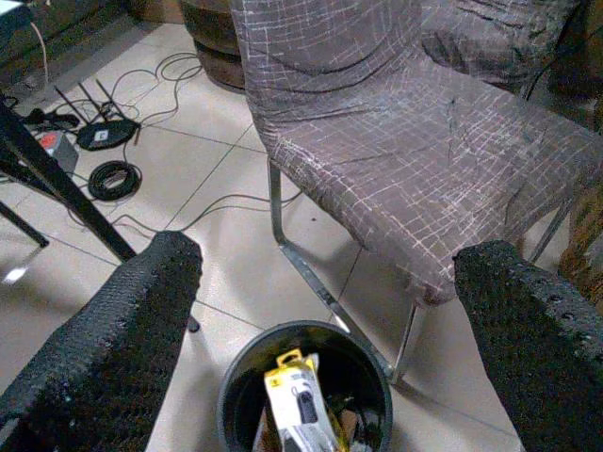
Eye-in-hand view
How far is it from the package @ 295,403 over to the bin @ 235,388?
Approximately 111 mm.

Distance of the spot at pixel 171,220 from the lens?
Roughly 1086 mm from the viewpoint.

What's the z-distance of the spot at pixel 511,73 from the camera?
Close to 756 mm.

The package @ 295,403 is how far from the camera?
It's 632 mm away.

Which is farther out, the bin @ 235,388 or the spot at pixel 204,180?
My answer is the spot at pixel 204,180.

